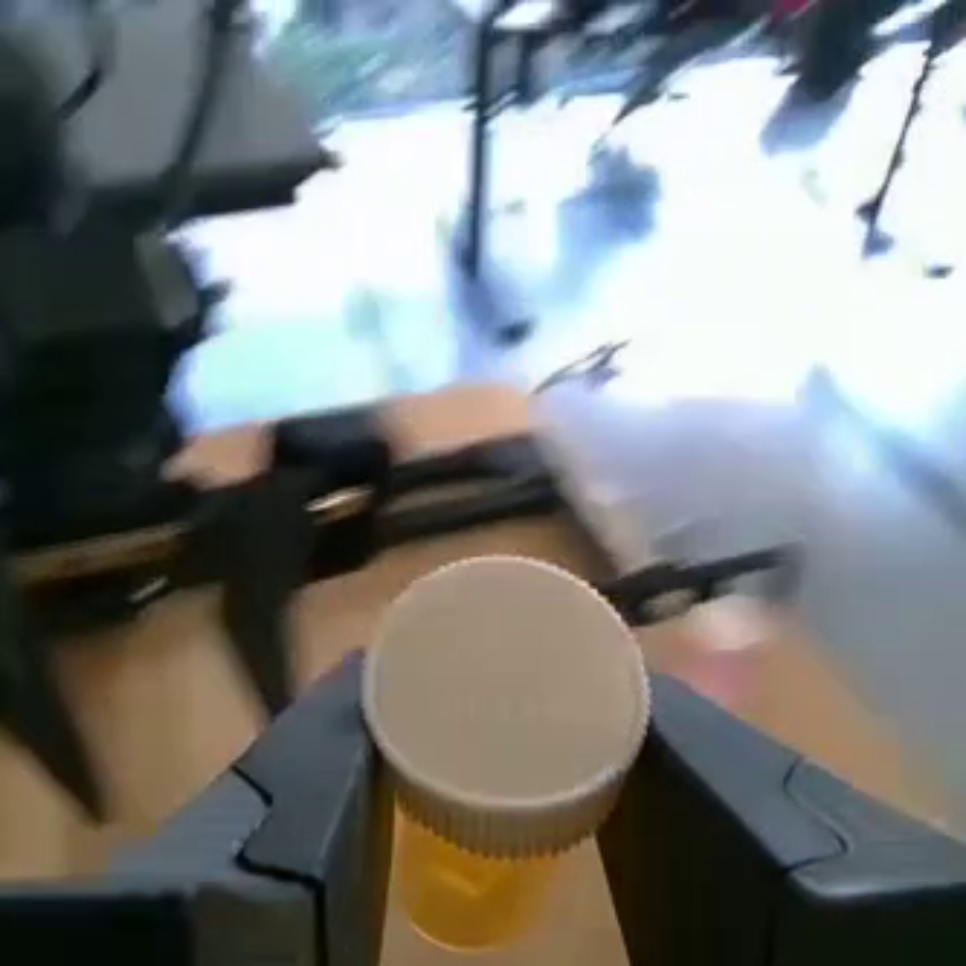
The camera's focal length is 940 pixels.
How far away from the viewer does the white cap sit in cm? Digits only. 8.3
I'm curious how wide the white cap is. I need it in cm. Digits only. 2.5
How far from the camera would you say the orange medicine bottle is in cm? Digits only. 8.4
